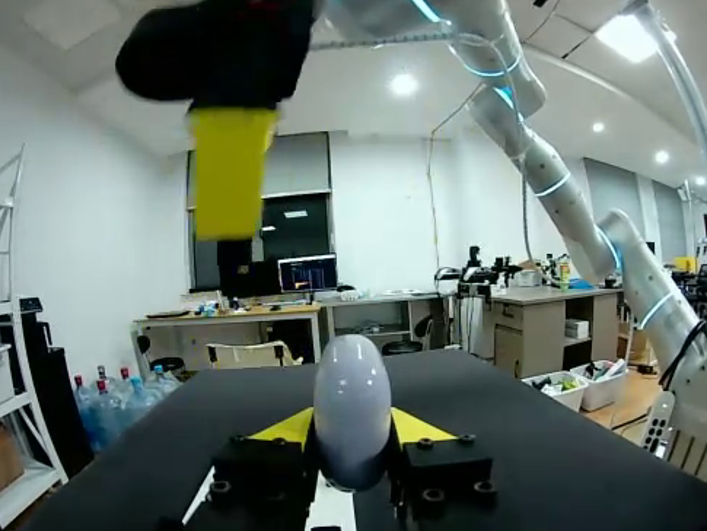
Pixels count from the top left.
<question>Does the surface at column 168, row 489 lie farther from the camera than the surface at column 471, row 323? Return JSON.</question>
<answer>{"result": false}</answer>
<question>what depth is the surface at column 146, row 321 at
Measure in metres. Return JSON.</question>
<answer>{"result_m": 2.10}</answer>
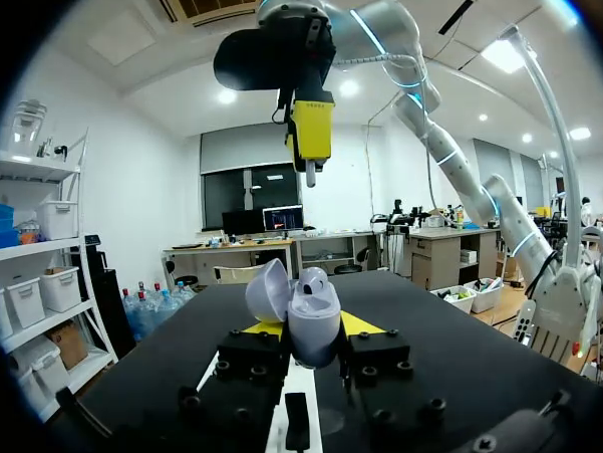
<question>Does the surface at column 222, row 202 lie farther from the camera than the surface at column 456, row 313? Return JSON.</question>
<answer>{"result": true}</answer>
<question>what depth is the surface at column 406, row 226 at
Measure in metres. Return JSON.</question>
<answer>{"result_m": 1.89}</answer>
